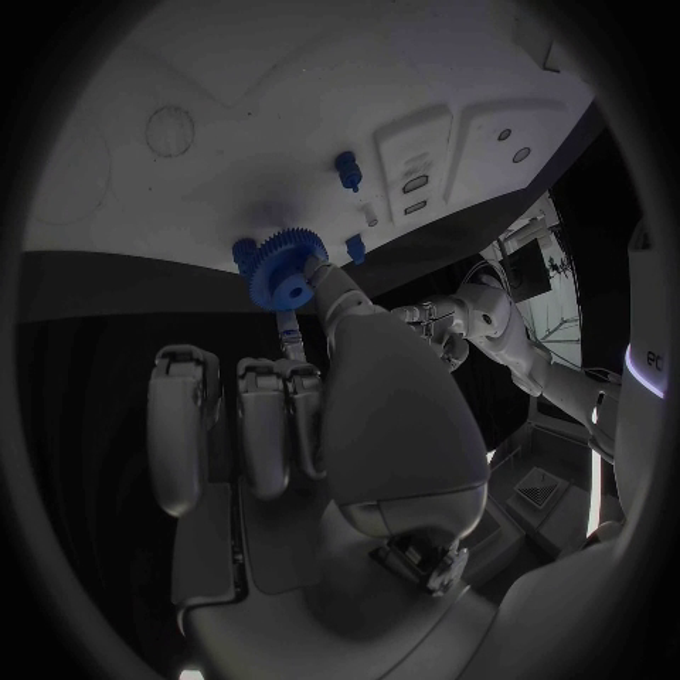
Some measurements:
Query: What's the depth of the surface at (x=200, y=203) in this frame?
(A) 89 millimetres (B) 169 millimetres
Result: (A) 89 millimetres
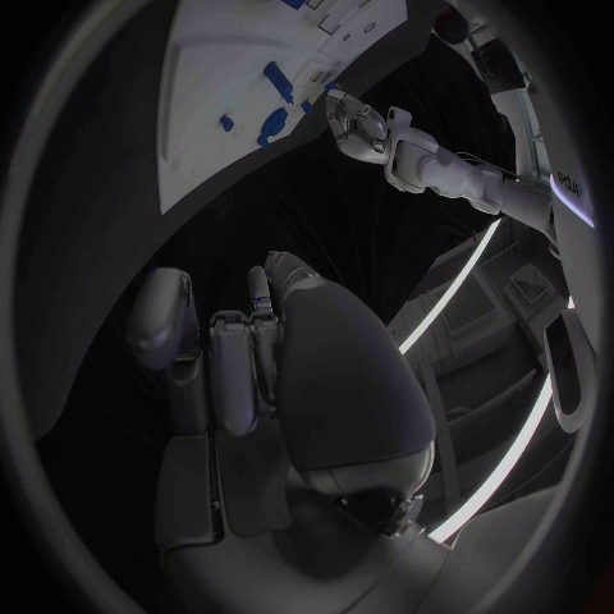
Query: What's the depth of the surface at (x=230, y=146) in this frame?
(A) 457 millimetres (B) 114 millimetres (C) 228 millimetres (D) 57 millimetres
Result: (C) 228 millimetres
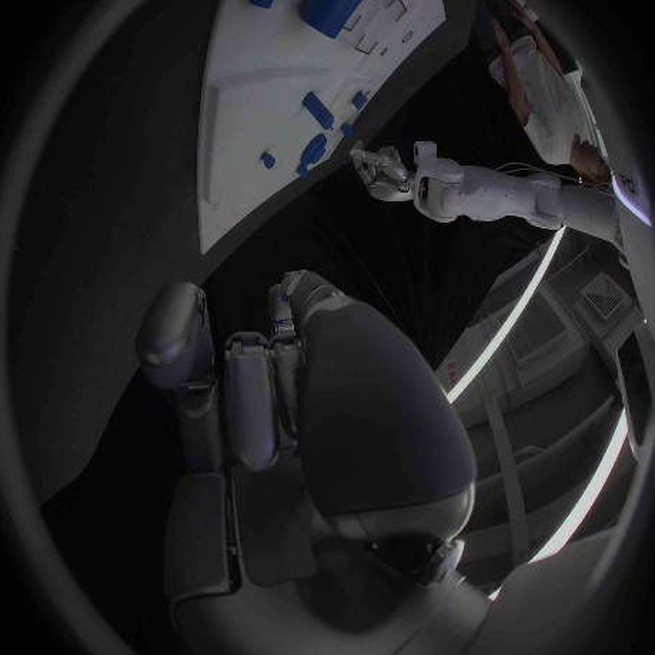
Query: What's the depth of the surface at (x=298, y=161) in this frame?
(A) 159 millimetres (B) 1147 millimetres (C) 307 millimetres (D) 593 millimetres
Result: (C) 307 millimetres
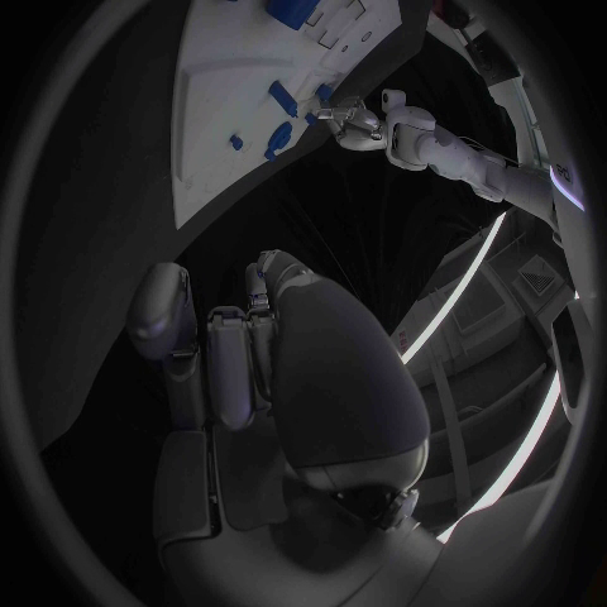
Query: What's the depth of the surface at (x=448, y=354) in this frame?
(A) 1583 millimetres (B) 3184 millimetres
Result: (A) 1583 millimetres
